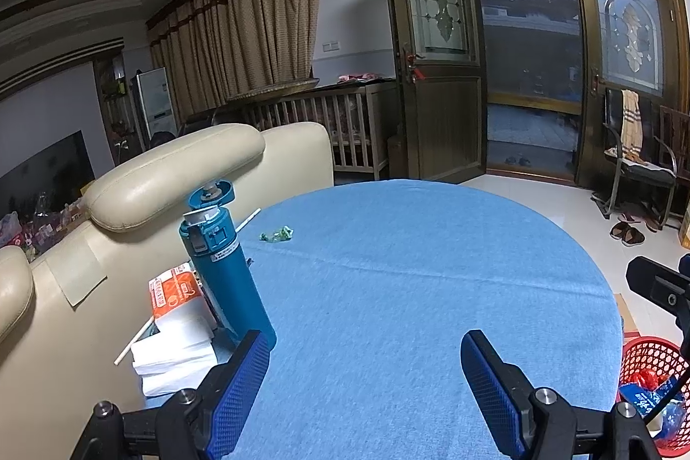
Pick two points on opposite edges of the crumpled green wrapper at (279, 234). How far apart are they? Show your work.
Actual size ≈ 7.9 cm
Edge pixels: (260, 240), (293, 231)
Size in pixels = √((293 - 260)² + (240 - 231)²) = 34 px
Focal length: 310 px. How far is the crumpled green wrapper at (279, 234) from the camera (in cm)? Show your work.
Depth = focal length × actual size / size in pixels = 310 × 7.9 / 34 = 72.0 cm
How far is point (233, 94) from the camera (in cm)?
299.8
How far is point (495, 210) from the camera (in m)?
0.709
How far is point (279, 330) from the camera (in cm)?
43.6
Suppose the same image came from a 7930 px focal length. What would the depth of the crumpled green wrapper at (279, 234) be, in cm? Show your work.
Depth = focal length × actual size / size in pixels = 7930 × 7.9 / 34 = 1842.6 cm
